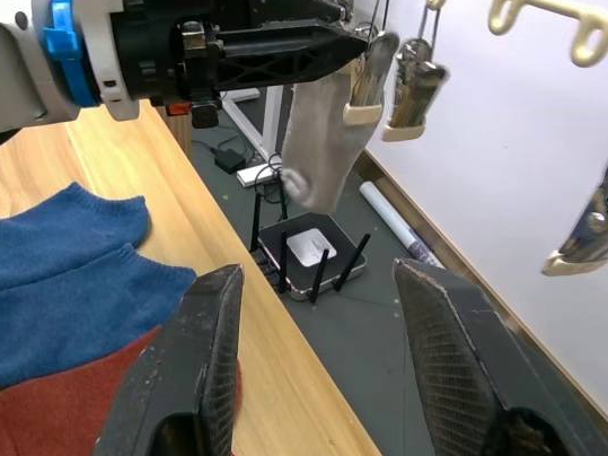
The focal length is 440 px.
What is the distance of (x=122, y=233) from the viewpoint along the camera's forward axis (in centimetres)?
37.6

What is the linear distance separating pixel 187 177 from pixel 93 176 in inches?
3.74

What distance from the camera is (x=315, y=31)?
0.682 feet

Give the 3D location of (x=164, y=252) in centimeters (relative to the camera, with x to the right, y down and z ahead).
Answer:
(-12.2, 2.1, 37.5)

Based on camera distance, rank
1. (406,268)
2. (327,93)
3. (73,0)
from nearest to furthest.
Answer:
(406,268) → (73,0) → (327,93)

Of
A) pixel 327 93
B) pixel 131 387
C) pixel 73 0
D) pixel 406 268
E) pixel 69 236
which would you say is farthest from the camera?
pixel 69 236

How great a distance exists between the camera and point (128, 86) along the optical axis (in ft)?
0.679

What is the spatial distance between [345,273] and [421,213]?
0.353 meters

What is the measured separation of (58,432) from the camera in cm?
26.2

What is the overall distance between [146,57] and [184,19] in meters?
0.024

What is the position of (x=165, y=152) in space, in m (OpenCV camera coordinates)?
(-0.154, -0.083, 0.478)

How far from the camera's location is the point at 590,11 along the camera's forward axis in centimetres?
15.0

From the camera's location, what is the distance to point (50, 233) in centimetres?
36.8

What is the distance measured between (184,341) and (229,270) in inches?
1.17

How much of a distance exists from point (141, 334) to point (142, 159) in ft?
0.735

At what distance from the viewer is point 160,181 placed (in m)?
0.445

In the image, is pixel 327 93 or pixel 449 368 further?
pixel 327 93

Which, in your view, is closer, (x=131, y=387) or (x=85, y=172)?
(x=131, y=387)

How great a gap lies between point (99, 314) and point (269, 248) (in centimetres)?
79.6

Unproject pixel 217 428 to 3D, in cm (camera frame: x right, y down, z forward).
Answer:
(-1.3, 3.1, 6.7)

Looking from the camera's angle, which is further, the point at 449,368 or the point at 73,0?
the point at 73,0

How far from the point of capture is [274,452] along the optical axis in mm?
281

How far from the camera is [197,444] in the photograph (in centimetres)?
6.1
